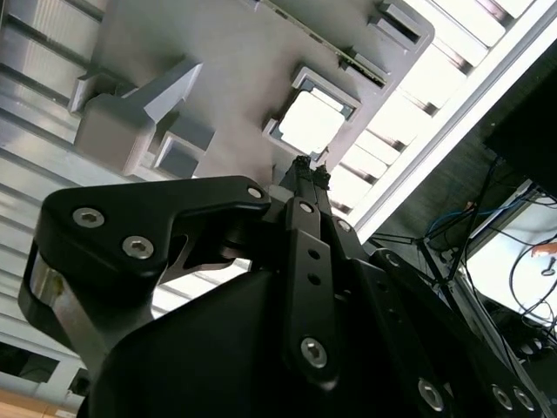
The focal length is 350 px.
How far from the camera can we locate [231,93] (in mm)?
280

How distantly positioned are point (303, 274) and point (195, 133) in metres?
0.222

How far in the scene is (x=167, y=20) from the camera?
253 mm

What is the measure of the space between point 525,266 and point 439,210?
1.251 feet

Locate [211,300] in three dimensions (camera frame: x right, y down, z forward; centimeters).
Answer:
(-1.4, 2.0, 7.4)

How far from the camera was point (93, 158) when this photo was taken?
0.526ft

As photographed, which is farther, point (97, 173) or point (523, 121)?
point (523, 121)

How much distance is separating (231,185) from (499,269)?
4.936ft

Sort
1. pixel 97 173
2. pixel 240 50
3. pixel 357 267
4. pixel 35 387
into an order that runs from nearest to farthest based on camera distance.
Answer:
pixel 357 267 → pixel 240 50 → pixel 97 173 → pixel 35 387

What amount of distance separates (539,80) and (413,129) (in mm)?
1081

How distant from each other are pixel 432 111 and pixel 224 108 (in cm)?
17.6

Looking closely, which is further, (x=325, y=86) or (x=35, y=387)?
(x=35, y=387)

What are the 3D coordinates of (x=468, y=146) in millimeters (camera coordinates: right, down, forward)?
(666, -211, 1191)

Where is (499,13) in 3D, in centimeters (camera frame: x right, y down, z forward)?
(16.5, -14.4, 25.3)

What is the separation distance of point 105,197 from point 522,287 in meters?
1.672

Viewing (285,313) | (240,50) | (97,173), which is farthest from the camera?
(97,173)

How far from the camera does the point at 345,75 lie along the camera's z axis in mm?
269

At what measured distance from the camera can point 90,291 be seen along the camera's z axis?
0.235 feet

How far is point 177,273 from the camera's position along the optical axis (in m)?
0.106

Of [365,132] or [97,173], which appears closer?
[365,132]

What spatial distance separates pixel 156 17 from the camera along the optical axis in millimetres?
252

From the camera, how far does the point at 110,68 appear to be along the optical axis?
0.272m

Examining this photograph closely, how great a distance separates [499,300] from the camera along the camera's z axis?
1409 millimetres
